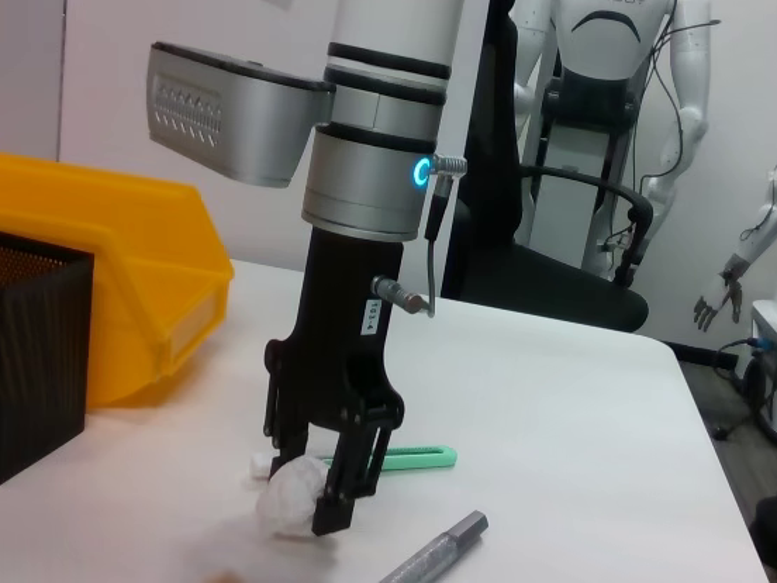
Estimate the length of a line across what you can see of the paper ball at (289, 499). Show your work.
Physical size ≈ 3.8 cm
Opposite edges: (282, 535), (298, 457)
Apparent size = √((298 − 282)² + (535 − 457)²) = 80 px
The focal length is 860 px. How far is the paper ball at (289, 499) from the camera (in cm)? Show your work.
Depth = focal length × physical size ÷ apparent size = 860 × 3.8 ÷ 80 = 40.9 cm
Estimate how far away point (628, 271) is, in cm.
227.5
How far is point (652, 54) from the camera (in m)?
2.391
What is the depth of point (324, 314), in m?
0.382
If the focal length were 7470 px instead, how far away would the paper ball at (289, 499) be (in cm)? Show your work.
Depth = focal length × physical size ÷ apparent size = 7470 × 3.8 ÷ 80 = 354.8 cm
